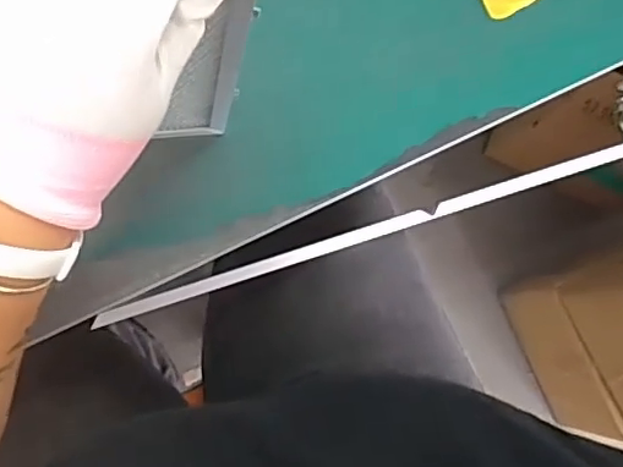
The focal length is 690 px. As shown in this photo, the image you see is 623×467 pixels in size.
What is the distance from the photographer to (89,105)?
25.0 cm

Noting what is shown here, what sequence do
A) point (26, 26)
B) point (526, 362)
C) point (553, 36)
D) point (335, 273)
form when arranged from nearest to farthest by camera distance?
point (26, 26) < point (553, 36) < point (335, 273) < point (526, 362)

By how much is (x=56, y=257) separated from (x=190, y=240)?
20.1 cm

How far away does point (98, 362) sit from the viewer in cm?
64.8

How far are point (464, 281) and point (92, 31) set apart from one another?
119.2 centimetres

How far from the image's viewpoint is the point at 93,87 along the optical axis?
24.7 cm

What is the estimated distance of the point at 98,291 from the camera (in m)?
0.47

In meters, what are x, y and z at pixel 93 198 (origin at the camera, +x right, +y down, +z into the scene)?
(-0.094, -0.015, 0.282)

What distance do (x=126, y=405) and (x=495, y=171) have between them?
0.90 metres

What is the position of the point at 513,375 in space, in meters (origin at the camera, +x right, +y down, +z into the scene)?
(0.340, 0.245, 1.330)

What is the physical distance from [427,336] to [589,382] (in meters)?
0.58

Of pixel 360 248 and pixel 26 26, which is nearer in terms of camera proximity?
pixel 26 26

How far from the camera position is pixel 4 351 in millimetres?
307

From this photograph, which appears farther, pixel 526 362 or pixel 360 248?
pixel 526 362

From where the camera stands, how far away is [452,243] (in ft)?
4.46

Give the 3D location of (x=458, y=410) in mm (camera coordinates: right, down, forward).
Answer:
(59, 74, 317)

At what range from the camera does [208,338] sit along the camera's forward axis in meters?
0.70

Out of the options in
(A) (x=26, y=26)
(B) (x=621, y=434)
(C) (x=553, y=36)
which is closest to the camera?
(A) (x=26, y=26)

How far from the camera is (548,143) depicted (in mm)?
1228

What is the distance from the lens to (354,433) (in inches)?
12.23

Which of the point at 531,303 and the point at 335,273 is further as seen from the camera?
the point at 531,303

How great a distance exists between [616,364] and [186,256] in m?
0.80

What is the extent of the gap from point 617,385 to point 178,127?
0.86m
